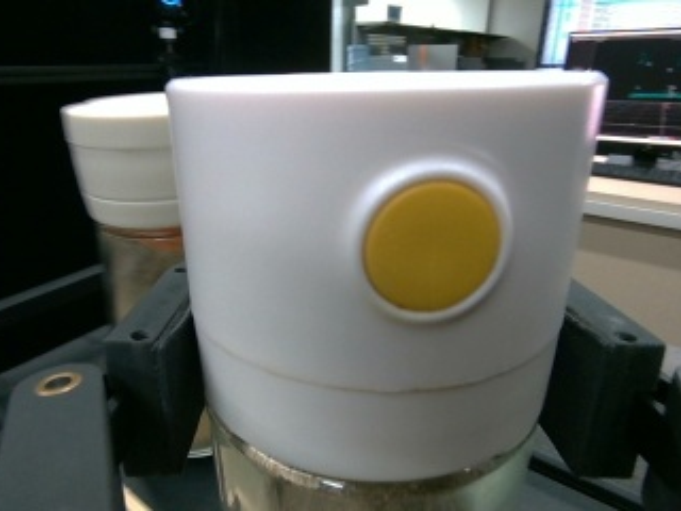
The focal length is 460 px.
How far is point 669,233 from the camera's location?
50.44 inches

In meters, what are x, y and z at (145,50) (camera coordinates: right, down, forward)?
(-0.533, -0.562, 1.235)

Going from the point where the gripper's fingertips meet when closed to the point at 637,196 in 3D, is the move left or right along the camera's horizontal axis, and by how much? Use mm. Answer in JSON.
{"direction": "right", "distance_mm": 820}

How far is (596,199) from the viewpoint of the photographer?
1.329 metres

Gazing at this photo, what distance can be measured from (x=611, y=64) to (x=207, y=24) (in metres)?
1.359

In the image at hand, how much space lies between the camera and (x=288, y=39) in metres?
1.200

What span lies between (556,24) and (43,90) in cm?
393.1

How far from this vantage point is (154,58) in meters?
1.262

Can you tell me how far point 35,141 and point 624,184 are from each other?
1.625 metres

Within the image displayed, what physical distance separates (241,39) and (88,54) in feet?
1.261

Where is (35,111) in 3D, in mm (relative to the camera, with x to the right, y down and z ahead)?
(-719, -338, 1049)

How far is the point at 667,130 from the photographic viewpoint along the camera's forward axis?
158.6 centimetres

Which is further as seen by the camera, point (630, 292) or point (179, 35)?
point (630, 292)

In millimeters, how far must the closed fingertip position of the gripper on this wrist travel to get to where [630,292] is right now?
1527

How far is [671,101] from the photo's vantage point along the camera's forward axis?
1.564 m

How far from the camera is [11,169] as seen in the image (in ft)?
3.357

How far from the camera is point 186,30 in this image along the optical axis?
106.6 centimetres

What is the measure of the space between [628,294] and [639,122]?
63.8cm

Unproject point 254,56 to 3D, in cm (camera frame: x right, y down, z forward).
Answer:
(-22.1, -50.9, 117.2)

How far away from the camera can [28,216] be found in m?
1.054

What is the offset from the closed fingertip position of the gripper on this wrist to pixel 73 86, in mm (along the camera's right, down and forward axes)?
(-666, -426, 998)

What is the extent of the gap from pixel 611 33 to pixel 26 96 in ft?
5.853
